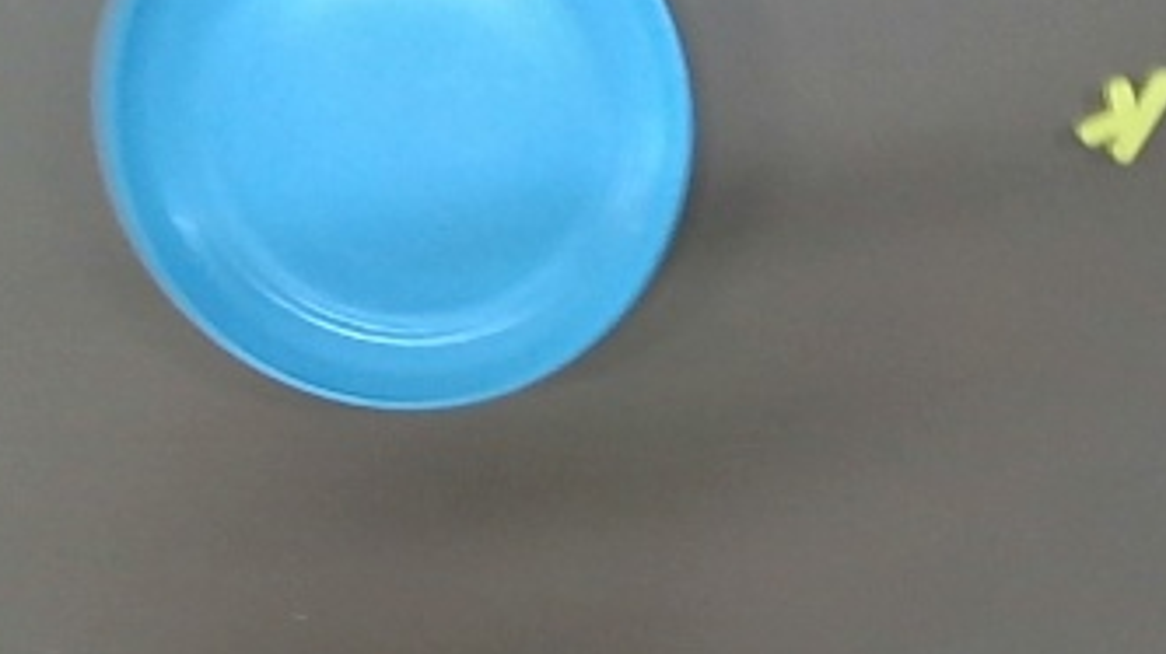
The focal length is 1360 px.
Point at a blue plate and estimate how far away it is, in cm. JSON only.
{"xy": [397, 131], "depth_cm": 47.1}
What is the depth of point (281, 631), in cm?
54.0
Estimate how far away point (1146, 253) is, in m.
0.491
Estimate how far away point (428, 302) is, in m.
0.489
